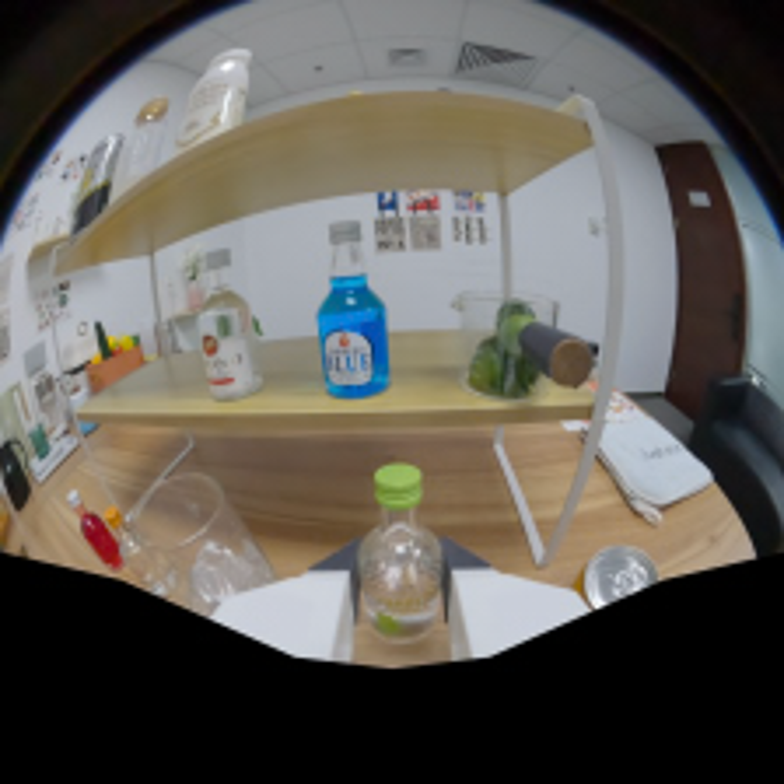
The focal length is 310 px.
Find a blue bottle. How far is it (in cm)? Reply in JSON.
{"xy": [351, 323], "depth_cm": 15.5}
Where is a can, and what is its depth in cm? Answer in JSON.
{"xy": [610, 575], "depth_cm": 10.4}
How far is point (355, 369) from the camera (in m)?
0.163
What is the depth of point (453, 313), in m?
1.916
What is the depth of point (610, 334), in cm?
12.7
